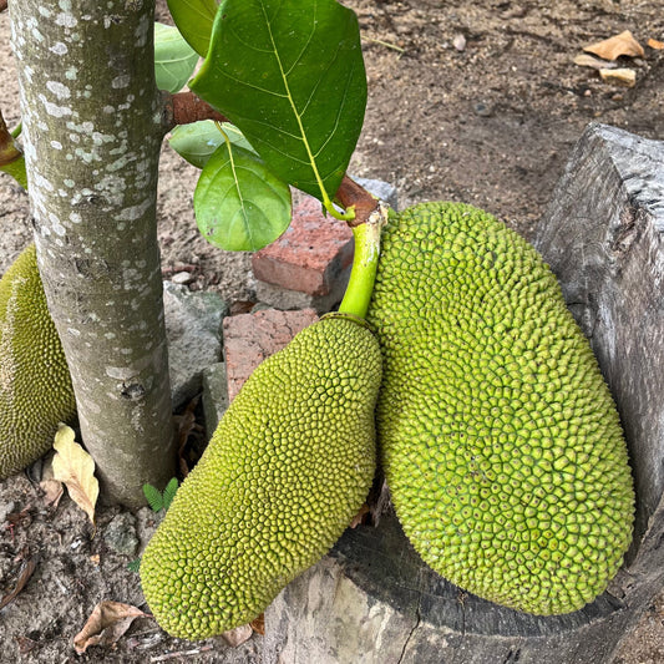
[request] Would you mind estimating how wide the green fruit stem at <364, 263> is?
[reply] About 1.0 inches, judging by the image.
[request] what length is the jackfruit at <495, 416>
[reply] That's around 15.9 inches.
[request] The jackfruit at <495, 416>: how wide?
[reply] It measures about 8.7 inches.
